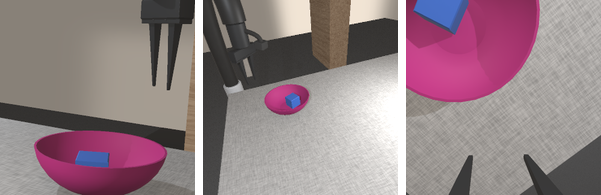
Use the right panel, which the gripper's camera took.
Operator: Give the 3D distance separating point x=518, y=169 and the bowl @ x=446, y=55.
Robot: 20 centimeters
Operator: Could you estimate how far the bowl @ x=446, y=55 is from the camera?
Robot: 24 centimeters
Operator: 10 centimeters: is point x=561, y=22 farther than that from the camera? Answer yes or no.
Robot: yes
